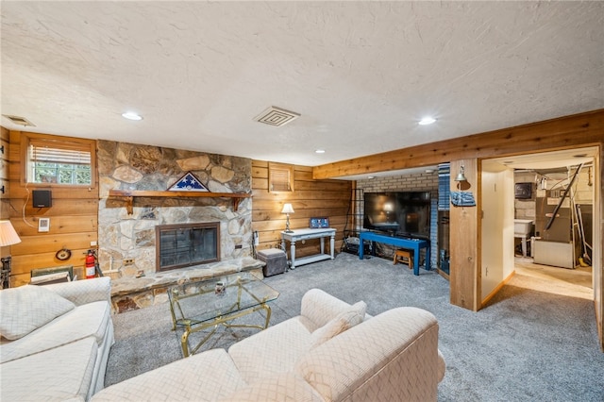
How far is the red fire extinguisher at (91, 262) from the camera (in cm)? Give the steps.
Edge pixels: (90, 249), (90, 278)
Real size ≈ 36.3 cm
Size in pixels = 278 - 249 = 29 px
Focal length ≈ 230 px
Depth = focal length × real size / size in pixels = 230 × 36.3 / 29 = 287.9 cm
